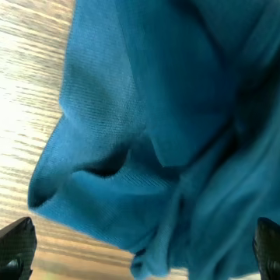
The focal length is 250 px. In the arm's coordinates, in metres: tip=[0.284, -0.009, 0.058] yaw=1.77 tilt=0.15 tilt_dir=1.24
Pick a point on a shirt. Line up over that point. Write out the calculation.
Shirt: at (209, 133)
Going straight down, the gripper lands at: (131, 142)
Gap right in the image ≈ 0.048 m
Gap up in the image ≈ 0.004 m
Image right, in the arm's axes = (cos(yaw), sin(yaw)) = (cos(1.77), sin(1.77)) = (-0.198, 0.980)
Image up, in the arm's axes = (-sin(yaw), cos(yaw)) = (-0.980, -0.198)
Move = gap right · image right + gap up · image up = 0.048 · (-0.198, 0.980) + 0.004 · (-0.980, -0.198) = (-0.013, 0.046) m
New position = tip + move = (0.284, -0.009) + (-0.013, 0.046) = (0.271, 0.037) m
Distance to move = √((-0.013)² + 0.046²) = 0.048 m
Already lined up (within 0.02 m)? 0.048 ≥ 0.02, so no
